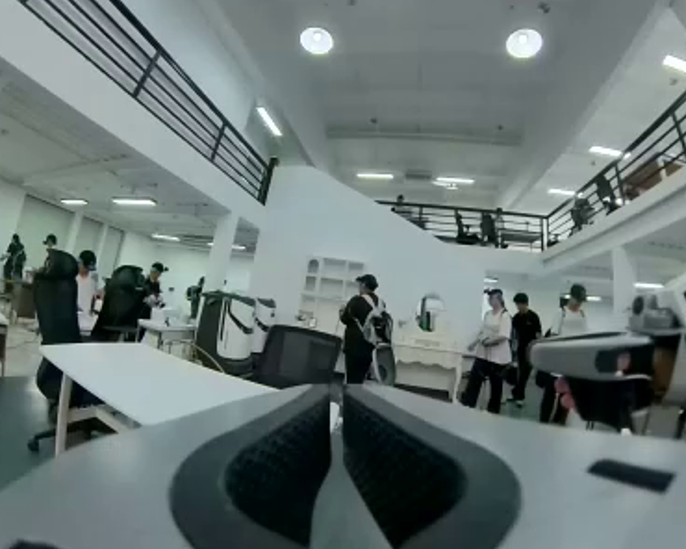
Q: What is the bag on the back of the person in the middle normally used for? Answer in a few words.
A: Carrying personal belongings
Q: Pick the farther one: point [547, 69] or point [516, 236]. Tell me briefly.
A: point [516, 236]
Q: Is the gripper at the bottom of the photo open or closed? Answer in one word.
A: Closed
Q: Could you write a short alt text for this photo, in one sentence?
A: A wide-angle view of a bright, white two-level indoor space with people standing around, desks and office chairs.
